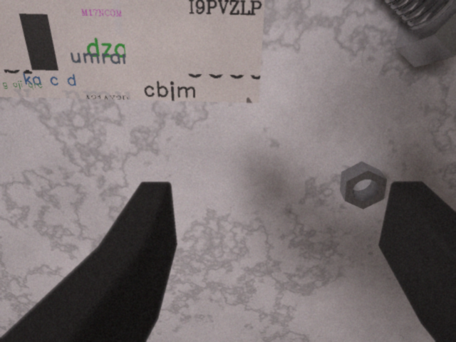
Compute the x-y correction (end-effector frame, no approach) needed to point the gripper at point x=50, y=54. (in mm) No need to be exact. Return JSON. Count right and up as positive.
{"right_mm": -95, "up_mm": 30}
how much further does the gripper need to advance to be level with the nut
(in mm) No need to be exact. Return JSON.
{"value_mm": 79}
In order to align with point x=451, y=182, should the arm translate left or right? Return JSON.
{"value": "right"}
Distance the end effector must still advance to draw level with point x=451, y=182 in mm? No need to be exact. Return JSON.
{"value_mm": 83}
